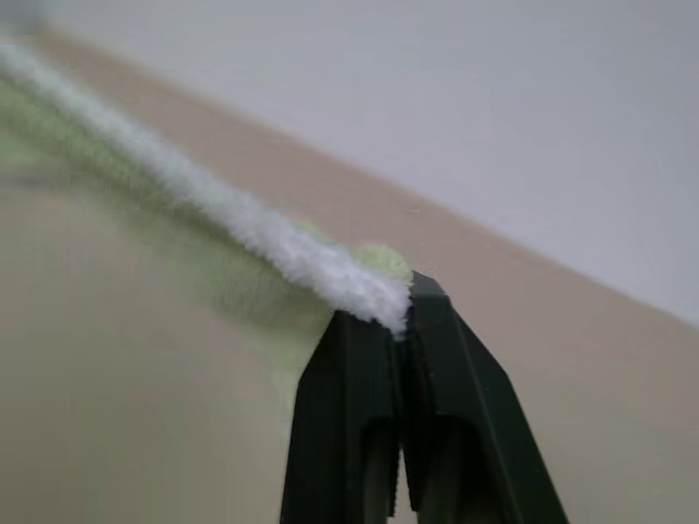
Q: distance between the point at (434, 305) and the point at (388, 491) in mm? ~30mm
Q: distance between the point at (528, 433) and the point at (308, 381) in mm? ~33mm
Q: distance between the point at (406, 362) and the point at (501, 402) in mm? ~15mm
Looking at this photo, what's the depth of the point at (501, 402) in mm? ~63mm
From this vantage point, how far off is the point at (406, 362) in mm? ~70mm
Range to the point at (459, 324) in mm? ~71mm
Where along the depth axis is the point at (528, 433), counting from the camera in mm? ~61mm
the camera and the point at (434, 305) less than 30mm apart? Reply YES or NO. NO
